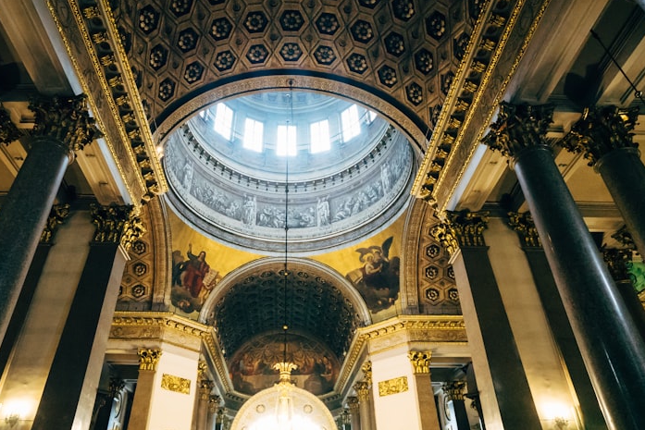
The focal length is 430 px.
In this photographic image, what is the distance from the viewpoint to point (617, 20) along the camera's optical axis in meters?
6.31

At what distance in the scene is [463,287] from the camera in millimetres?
9139

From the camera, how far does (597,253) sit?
556 cm

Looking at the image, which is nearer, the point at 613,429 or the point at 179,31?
the point at 613,429

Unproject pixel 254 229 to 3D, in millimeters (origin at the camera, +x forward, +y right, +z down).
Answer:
(18267, -2938, 641)

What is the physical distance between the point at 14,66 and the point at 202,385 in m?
13.6

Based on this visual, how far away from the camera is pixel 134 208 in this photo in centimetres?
905

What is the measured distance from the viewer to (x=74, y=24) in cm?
624

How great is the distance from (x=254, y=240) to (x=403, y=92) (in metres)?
9.92

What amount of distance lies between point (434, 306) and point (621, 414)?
11002 millimetres

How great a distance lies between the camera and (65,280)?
808 centimetres

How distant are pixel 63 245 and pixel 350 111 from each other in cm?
1515

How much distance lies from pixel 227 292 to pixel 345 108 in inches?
410

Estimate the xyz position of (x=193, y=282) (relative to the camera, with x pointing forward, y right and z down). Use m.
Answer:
(16.02, -4.93, 2.57)

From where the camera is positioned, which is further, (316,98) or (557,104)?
(316,98)

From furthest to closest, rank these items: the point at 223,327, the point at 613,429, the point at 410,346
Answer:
the point at 223,327 > the point at 410,346 > the point at 613,429

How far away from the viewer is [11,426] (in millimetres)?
6453

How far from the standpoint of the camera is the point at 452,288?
1543 cm

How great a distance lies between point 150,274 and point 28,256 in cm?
1044

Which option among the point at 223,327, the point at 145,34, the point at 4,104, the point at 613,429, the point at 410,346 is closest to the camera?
the point at 613,429

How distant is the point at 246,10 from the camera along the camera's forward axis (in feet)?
28.8

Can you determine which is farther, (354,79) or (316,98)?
(316,98)

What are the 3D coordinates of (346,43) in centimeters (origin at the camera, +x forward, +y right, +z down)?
(943, 48, -368)
